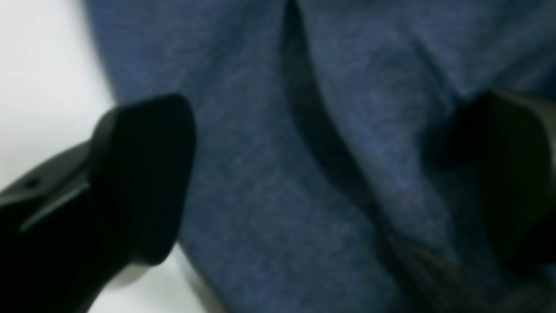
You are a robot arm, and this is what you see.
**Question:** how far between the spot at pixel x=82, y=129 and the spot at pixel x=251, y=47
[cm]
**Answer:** 5.9 centimeters

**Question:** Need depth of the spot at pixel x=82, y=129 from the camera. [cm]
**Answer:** Close to 12.9 centimeters.

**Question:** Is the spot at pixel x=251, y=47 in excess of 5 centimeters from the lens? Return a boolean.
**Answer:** true

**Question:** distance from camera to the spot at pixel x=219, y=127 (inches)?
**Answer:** 4.1 inches, roughly.

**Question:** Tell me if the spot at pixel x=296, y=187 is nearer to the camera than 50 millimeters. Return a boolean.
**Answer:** false

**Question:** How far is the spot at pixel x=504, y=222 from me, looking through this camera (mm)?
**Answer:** 75 millimeters.

